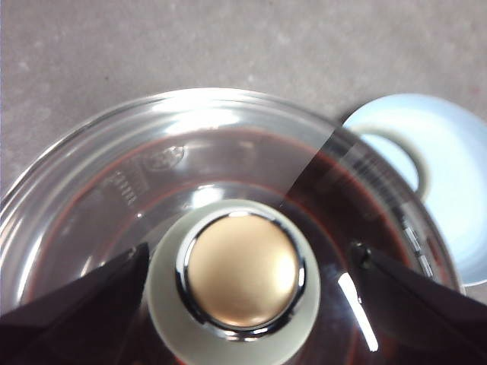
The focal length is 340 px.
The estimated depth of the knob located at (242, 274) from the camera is twelve centimetres.
